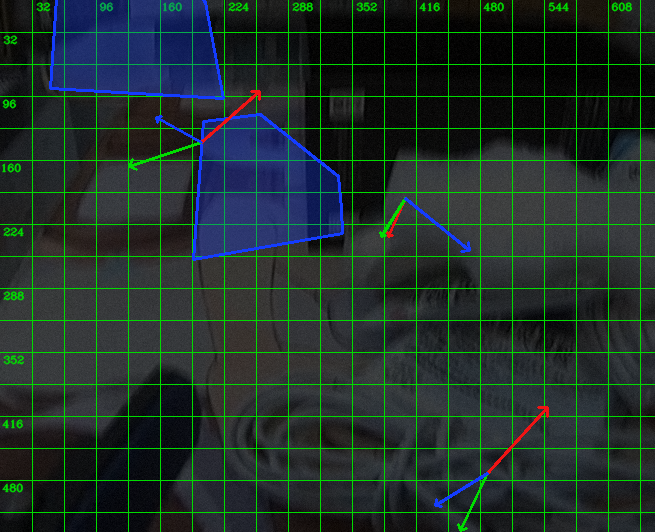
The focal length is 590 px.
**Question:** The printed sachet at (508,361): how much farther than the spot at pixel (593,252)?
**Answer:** 0.038 metres.

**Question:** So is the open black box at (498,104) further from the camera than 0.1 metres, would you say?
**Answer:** Yes.

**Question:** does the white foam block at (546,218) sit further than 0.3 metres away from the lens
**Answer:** No.

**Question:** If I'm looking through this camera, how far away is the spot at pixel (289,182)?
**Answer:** 0.291 metres.

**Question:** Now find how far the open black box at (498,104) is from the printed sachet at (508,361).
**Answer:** 0.095 metres.

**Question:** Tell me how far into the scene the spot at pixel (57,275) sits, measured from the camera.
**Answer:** 0.229 metres.

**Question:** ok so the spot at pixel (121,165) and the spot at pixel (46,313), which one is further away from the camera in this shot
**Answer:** The spot at pixel (121,165).

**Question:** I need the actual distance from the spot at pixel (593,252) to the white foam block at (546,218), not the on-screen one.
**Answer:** 0.016 metres.

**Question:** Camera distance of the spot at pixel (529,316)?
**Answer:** 0.184 metres.

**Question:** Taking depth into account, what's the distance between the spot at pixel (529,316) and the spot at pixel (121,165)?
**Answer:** 0.232 metres.

